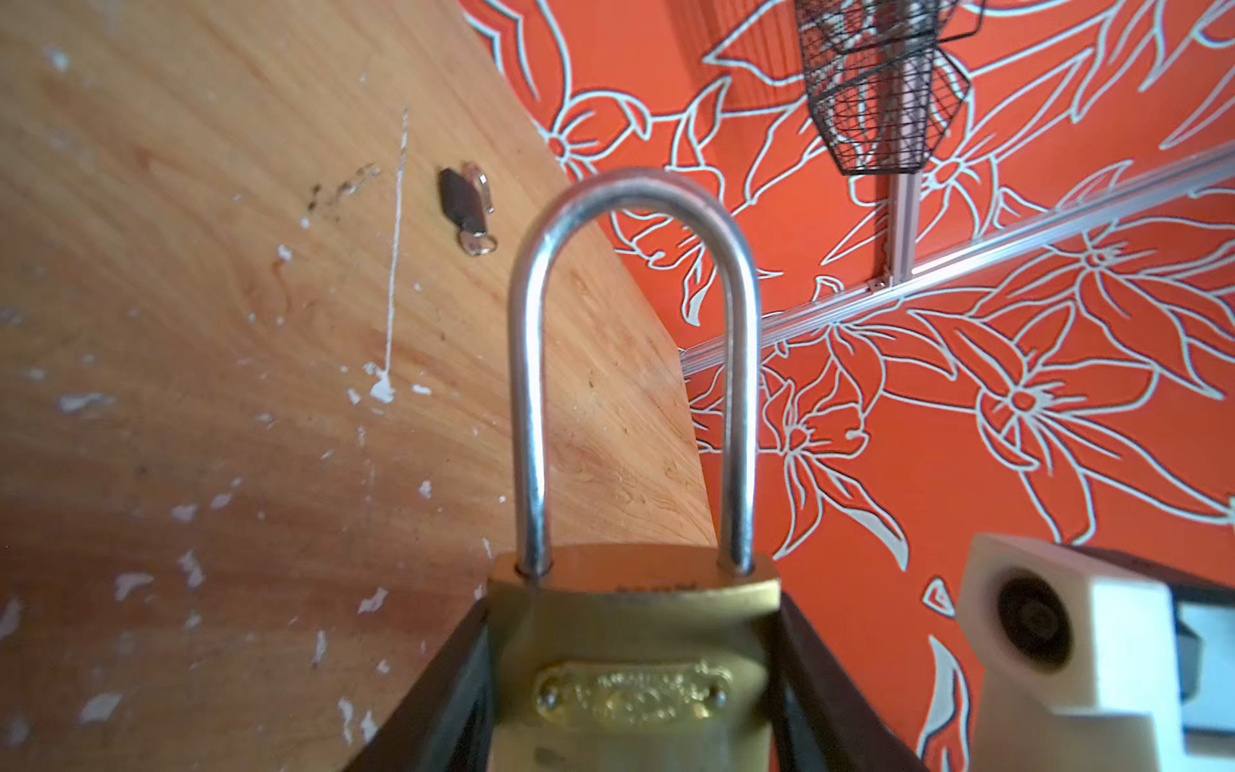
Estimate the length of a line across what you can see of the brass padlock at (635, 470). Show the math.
Real span ≈ 4.4 cm
Edges: (514, 470), (754, 470)
Span in the image = 754 - 514 = 240 px
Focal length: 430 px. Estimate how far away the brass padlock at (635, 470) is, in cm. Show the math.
Depth = focal length * real span / span in the image = 430 * 4.4 / 240 = 7.9 cm
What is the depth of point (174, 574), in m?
0.11
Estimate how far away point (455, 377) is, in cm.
22.6
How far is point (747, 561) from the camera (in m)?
0.09
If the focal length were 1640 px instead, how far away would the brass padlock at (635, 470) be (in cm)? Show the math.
Depth = focal length * real span / span in the image = 1640 * 4.4 / 240 = 30.1 cm
